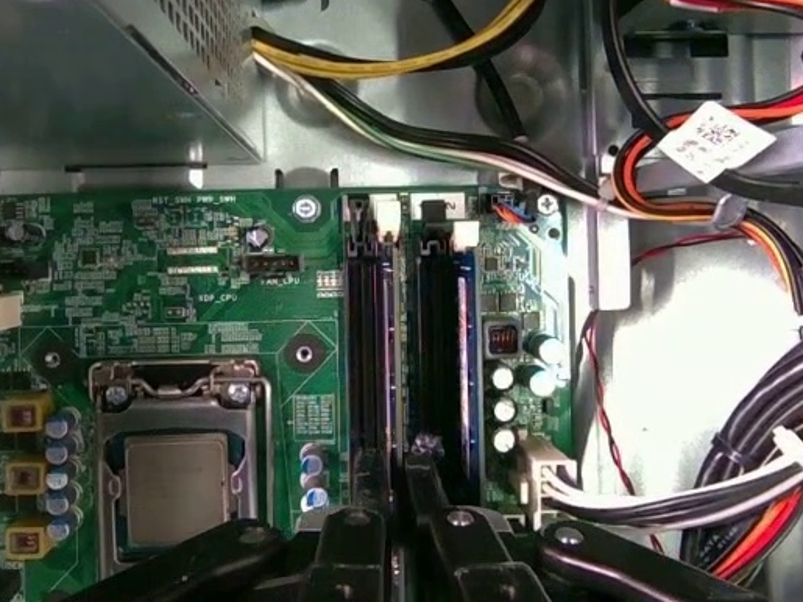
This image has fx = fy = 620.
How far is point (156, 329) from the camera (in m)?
0.185
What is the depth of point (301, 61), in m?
0.167
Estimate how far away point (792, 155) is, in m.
0.108
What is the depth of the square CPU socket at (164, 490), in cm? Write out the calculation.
Actual size: about 3.0 cm
Opposite edges: (125, 490), (228, 490)
Apparent size = 228 - 125 = 103 px
Depth = focal length * actual size / apparent size = 620 * 3.0 / 103 = 18.1 cm
